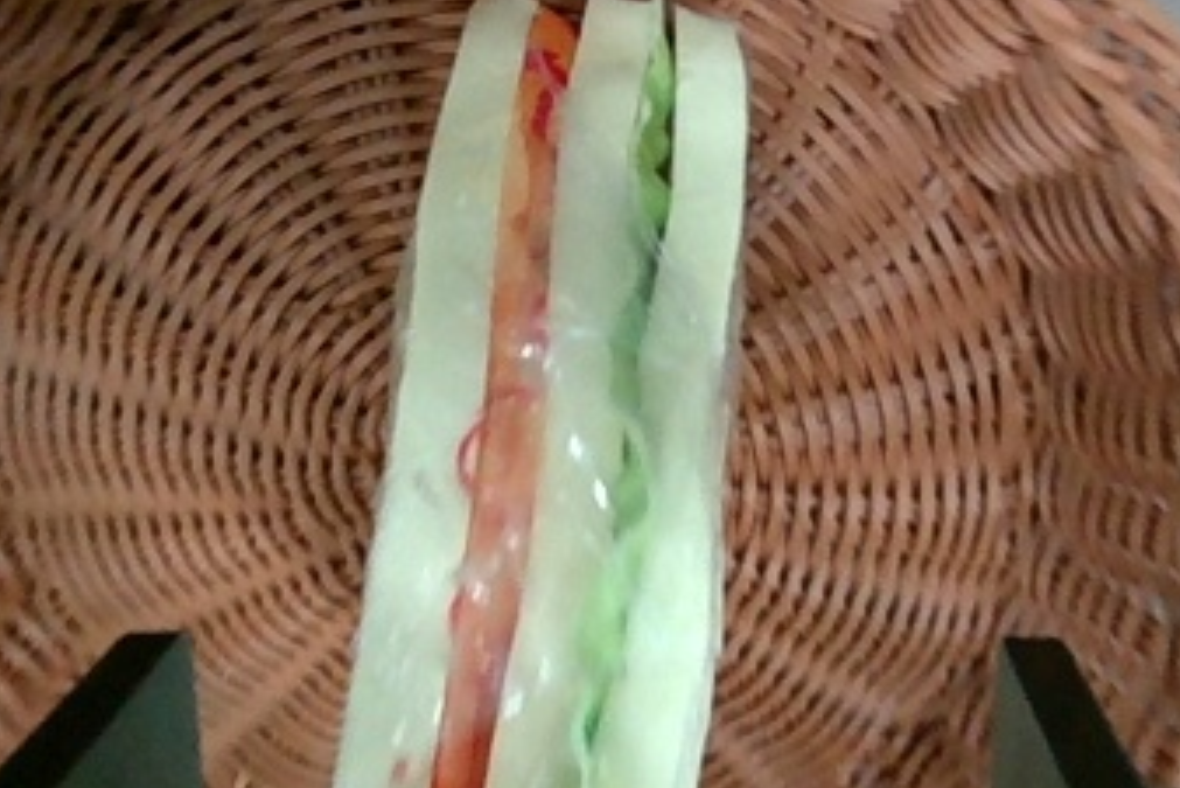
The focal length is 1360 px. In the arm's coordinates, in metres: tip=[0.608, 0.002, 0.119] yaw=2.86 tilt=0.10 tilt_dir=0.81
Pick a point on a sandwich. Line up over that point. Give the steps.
Sandwich: at (561, 523)
Spot straight below the gripper: (632, 522)
Offset right in the picture ≈ -0.009 m
Offset up in the picture ≈ 0.000 m
Picture right, in the arm's axes = (cos(yaw), sin(yaw)) = (cos(2.86), sin(2.86)) = (-0.961, 0.278)
Picture up, in the arm's axes = (-sin(yaw), cos(yaw)) = (-0.278, -0.961)
Move = offset right × picture right + offset up × picture up = -0.009 × (-0.961, 0.278) + 0.000 × (-0.278, -0.961) = (0.009, -0.003) m
Goal = tip + move = (0.608, 0.002) + (0.009, -0.003) = (0.617, -0.001) m
Distance to move = √(0.009² + (-0.003)²) = 0.009 m
Lined up already (within 0.02 m)? 0.009 < 0.02, so yes
